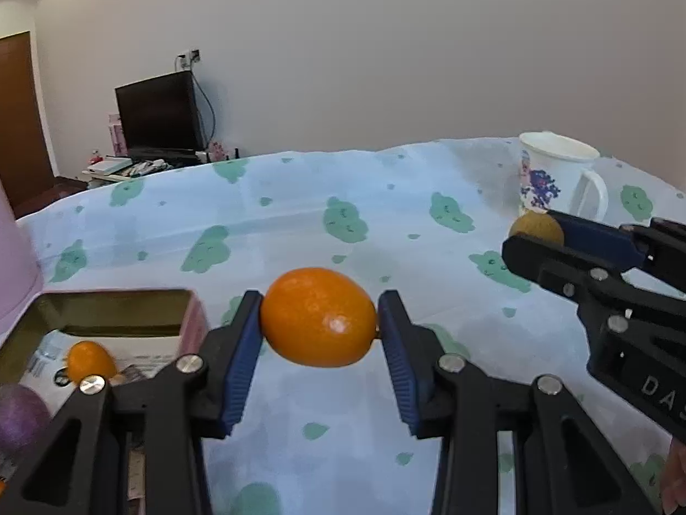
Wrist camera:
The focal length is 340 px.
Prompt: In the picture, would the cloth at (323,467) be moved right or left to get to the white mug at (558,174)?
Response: right

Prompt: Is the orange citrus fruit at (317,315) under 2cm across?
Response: no

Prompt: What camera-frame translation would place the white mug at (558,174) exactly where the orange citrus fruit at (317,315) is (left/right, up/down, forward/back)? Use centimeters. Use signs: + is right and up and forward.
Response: [-23.9, -7.1, -17.7]

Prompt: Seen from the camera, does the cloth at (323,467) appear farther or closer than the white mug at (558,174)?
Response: closer

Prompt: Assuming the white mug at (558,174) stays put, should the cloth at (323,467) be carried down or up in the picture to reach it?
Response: up

